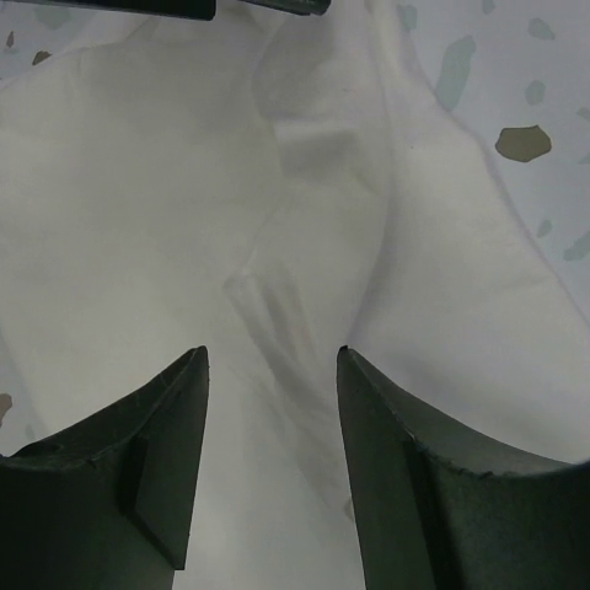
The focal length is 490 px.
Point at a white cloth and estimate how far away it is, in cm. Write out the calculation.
Location: (184, 184)
Endpoints: (34, 397), (491, 174)
Apparent size = sqrt((491 - 34)^2 + (397 - 174)^2) = 509 px
Real size: about 23.1 cm
Distance = focal length * real size / apparent size = 490 * 23.1 / 509 = 22.2 cm
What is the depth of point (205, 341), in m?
0.214
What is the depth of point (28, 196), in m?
0.249
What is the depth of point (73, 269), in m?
0.238
